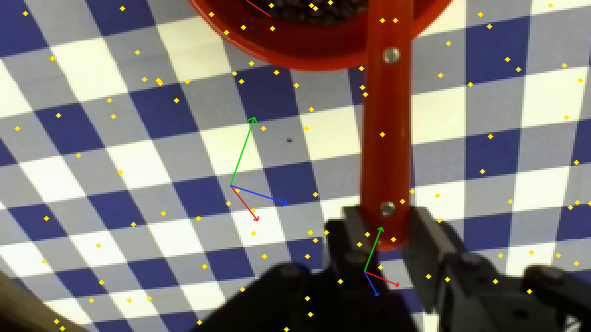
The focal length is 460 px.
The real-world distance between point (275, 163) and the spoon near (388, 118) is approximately 9 in.
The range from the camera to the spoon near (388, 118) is 6 in.
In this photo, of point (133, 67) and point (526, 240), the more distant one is point (526, 240).
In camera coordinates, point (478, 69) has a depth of 13 in.
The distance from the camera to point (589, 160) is 14 in.
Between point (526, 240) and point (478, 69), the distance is 7 in.
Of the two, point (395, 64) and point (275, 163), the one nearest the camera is point (395, 64).
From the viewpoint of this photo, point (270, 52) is 10 in away.
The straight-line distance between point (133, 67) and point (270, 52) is 5 in.
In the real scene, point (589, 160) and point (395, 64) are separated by 11 in, point to point.
